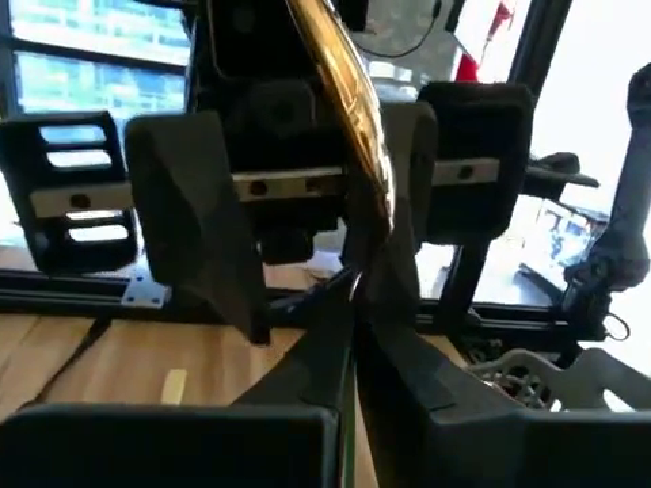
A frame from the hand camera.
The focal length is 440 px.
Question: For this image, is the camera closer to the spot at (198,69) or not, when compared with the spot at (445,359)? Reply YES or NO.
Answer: NO.

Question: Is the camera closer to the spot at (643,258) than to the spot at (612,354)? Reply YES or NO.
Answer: NO.

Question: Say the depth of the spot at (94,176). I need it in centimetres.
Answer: 15.1 centimetres.

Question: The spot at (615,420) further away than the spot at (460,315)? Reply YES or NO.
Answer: NO.

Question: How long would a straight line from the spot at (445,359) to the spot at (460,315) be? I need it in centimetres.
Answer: 60.9 centimetres.

